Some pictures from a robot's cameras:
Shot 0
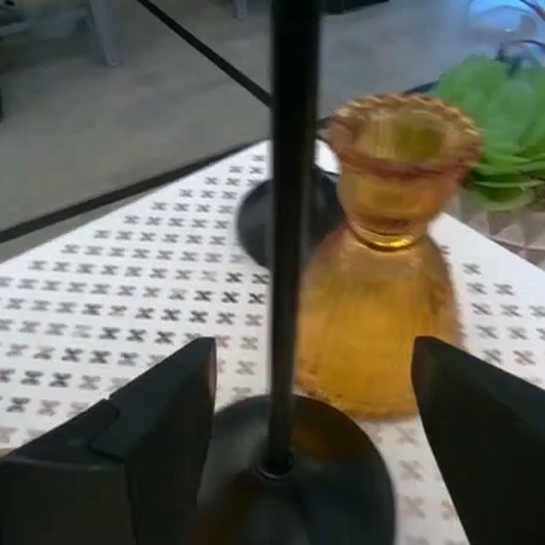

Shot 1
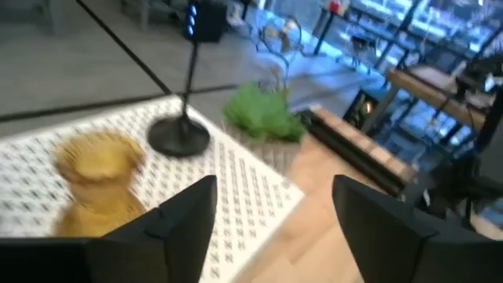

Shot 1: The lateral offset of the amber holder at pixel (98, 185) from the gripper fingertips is 10 centimetres to the left.
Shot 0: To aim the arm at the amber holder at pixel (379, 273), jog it 2 centimetres to the right and 1 centimetre up.
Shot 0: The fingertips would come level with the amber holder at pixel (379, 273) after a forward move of 4 centimetres.
